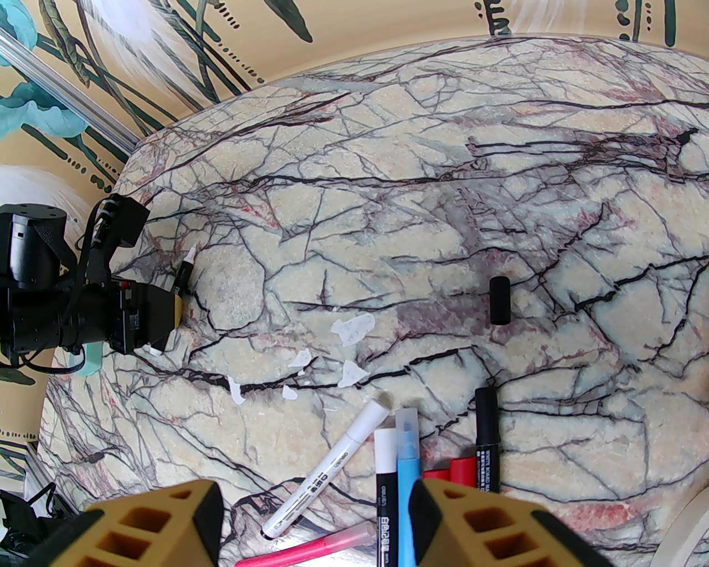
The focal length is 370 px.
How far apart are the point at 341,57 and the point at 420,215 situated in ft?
1.044

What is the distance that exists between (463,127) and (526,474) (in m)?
0.297

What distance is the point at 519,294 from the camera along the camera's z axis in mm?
234

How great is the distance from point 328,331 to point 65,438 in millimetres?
487

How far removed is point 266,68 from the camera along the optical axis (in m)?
0.515

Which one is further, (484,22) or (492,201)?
(484,22)

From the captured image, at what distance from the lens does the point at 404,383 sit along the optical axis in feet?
0.828

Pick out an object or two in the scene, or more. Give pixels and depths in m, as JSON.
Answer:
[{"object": "lone black cap", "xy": [499, 299], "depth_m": 0.229}]

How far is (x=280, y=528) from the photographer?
9.29 inches

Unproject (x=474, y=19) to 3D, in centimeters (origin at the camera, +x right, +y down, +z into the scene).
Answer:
(20.0, -34.4, 34.5)

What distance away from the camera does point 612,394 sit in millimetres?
174

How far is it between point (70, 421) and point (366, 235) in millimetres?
519

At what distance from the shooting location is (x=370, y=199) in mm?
329

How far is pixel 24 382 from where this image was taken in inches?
21.63

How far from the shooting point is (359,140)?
366 millimetres

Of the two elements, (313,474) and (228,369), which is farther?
(228,369)

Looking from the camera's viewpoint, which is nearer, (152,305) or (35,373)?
(152,305)

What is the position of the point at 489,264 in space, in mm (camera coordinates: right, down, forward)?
(124, -16, 253)
